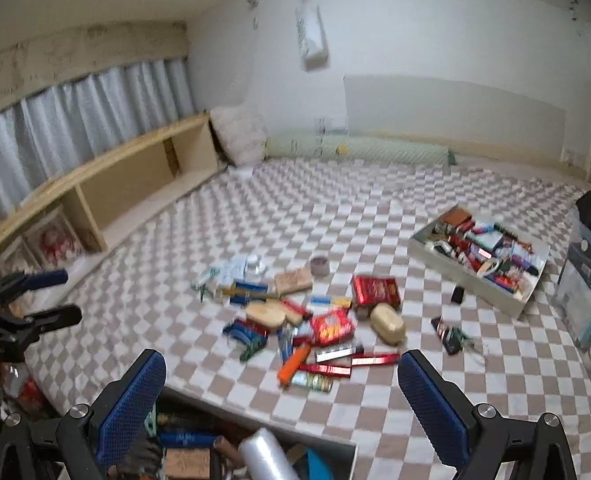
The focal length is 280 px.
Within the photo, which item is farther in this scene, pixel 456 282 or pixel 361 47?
pixel 361 47

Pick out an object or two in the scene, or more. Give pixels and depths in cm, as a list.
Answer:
- orange lighter [294, 362]: 39.7 cm
- red packet [332, 326]: 45.2 cm

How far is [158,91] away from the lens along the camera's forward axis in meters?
1.19

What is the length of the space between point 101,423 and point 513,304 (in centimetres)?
58.8

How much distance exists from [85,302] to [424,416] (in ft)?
2.58

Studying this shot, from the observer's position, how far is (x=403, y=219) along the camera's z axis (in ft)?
2.46

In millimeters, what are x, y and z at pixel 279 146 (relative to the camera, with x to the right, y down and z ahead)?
(-75, -475, 1345)

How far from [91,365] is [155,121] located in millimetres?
1225

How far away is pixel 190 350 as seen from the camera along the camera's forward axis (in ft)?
1.49

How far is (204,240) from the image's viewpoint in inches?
31.16

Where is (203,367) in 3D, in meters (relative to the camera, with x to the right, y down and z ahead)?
(-0.159, 0.217, 0.420)

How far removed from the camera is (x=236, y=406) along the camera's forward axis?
1.143 feet

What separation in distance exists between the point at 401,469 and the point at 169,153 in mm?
1492

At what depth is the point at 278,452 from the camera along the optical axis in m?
0.20

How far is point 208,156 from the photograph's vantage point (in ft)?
4.12

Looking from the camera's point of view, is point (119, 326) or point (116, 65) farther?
point (116, 65)

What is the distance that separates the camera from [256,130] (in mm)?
1292

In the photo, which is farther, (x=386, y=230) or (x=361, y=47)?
(x=361, y=47)
